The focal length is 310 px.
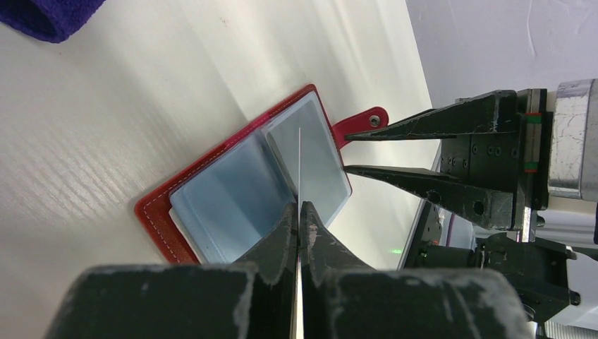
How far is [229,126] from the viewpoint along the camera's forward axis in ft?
0.573

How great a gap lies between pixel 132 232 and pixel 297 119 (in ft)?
0.389

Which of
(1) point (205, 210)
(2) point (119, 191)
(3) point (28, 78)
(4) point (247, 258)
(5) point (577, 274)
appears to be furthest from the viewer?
(5) point (577, 274)

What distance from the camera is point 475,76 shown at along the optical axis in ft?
1.656

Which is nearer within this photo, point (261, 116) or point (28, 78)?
point (28, 78)

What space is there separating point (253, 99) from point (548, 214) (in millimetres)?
696

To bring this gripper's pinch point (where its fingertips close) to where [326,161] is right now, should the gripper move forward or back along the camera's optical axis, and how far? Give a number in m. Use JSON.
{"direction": "forward", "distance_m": 0.081}

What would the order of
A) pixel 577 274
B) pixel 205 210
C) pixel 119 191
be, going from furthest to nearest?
pixel 577 274
pixel 205 210
pixel 119 191

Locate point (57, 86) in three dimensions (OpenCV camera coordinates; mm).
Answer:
(-92, -31, 113)

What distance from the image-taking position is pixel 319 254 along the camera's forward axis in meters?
0.083

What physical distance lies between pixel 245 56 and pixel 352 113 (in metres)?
0.131

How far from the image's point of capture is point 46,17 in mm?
99

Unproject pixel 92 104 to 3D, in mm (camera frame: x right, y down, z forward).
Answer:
(-85, -27, 122)

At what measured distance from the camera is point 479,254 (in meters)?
0.354

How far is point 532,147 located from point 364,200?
165 mm

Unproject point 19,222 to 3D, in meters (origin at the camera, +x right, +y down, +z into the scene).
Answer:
(-0.098, 0.018, 0.104)

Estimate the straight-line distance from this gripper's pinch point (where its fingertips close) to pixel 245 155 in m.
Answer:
0.047

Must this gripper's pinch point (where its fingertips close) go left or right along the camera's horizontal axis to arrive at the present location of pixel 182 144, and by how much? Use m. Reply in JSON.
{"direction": "left", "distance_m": 0.059}

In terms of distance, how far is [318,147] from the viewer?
223 mm

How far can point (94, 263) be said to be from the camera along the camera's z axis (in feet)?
0.395

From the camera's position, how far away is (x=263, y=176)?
0.182m

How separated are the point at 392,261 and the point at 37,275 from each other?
1.051ft

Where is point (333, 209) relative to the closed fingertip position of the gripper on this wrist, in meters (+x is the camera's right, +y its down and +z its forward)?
(0.025, 0.012, 0.088)

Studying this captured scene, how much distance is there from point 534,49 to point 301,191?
45.8cm

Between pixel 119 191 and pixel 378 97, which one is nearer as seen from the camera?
pixel 119 191

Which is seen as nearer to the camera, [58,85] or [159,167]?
[58,85]

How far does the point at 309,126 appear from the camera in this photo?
0.215 m
